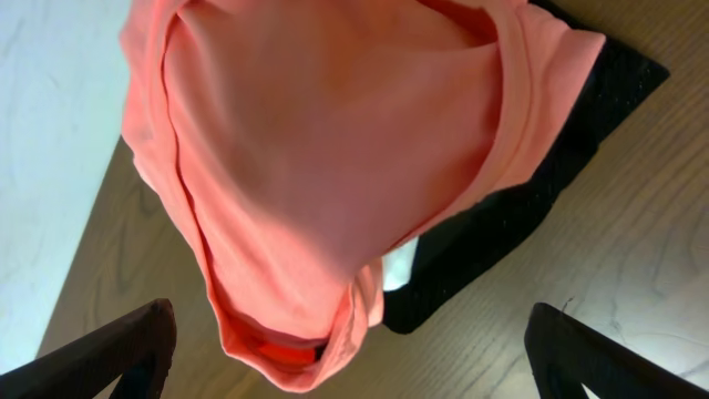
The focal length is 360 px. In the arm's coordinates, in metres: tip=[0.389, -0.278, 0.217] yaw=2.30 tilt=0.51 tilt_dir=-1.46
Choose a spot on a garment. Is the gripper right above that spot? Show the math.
Garment: at (466, 244)
Going straight down, the gripper lands at: (464, 205)
Gap right in the image ≈ 0.004 m
Gap up in the image ≈ -0.033 m
Image right, in the arm's axes = (cos(yaw), sin(yaw)) = (cos(2.30), sin(2.30)) = (-0.666, 0.746)
Image up, in the arm's axes = (-sin(yaw), cos(yaw)) = (-0.746, -0.666)
Move = gap right · image right + gap up · image up = 0.004 · (-0.666, 0.746) + (-0.033) · (-0.746, -0.666) = (0.022, 0.025) m
Goal = tip + move = (0.389, -0.278) + (0.022, 0.025) = (0.411, -0.253) m
Distance to move = √(0.022² + 0.025²) = 0.033 m
Lined up (within 0.02 m)? 0.033 ≥ 0.02, so no
